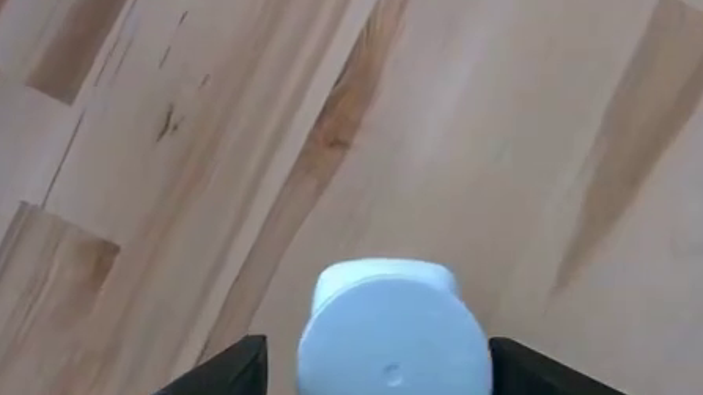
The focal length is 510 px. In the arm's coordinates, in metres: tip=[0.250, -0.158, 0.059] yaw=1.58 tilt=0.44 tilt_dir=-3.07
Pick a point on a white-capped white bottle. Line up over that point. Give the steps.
White-capped white bottle: at (395, 372)
Where the gripper would land: (387, 362)
Offset right in the picture ≈ 0.001 m
Offset up in the picture ≈ -0.001 m
Picture right, in the arm's axes = (cos(yaw), sin(yaw)) = (cos(1.58), sin(1.58)) = (-0.009, 1.000)
Picture up, in the arm's axes = (-sin(yaw), cos(yaw)) = (-1.000, -0.009)
Move = offset right × picture right + offset up × picture up = 0.001 × (-0.009, 1.000) + (-0.001) × (-1.000, -0.009) = (0.001, 0.001) m
Target = tip + move = (0.250, -0.158) + (0.001, 0.001) = (0.251, -0.157) m
Length of the move = √(0.001² + 0.001²) = 0.001 m
Already lined up (within 0.02 m)? 0.001 < 0.02, so yes
